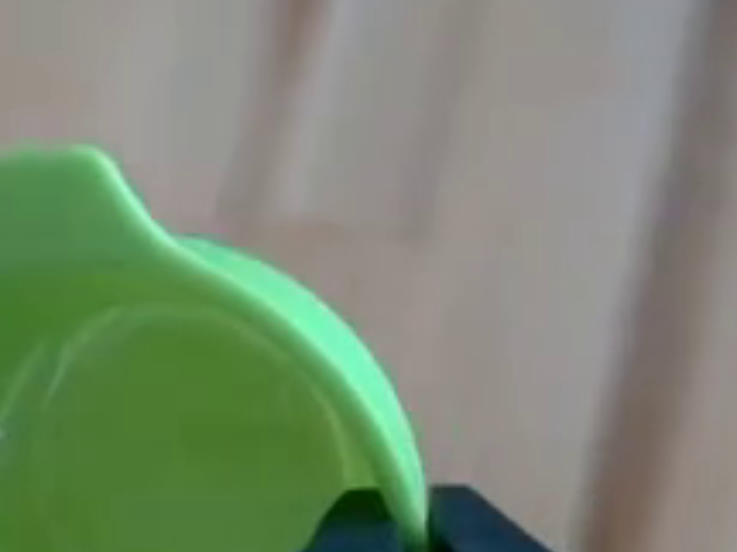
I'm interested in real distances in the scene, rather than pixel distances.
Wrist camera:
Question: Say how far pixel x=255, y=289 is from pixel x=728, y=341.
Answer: approx. 0.180 metres

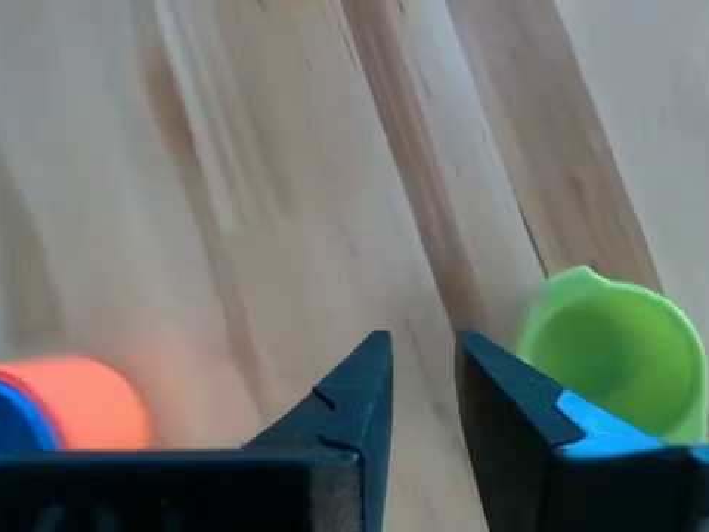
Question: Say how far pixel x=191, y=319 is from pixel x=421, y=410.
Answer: approx. 0.117 metres

